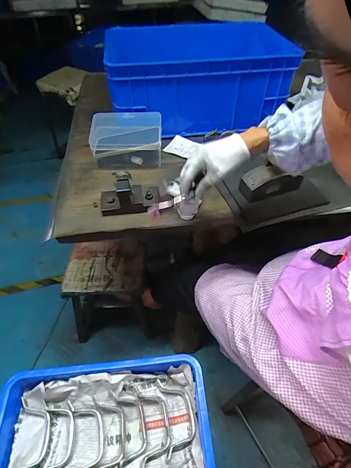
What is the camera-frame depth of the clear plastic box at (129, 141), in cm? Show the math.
Opposite edges: (88, 140), (161, 140)
Actual size across the view ≈ 19.1 cm
Apparent size = 161 − 88 = 73 px
Focal length ≈ 290 px
Distance = focal length × actual size / apparent size = 290 × 19.1 / 73 = 75.9 cm
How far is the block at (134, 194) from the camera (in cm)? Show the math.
Opposite edges: (100, 195), (160, 195)
Actual size across the view ≈ 13.0 cm
Apparent size = 160 − 100 = 60 px
Distance = focal length × actual size / apparent size = 290 × 13.0 / 60 = 62.8 cm
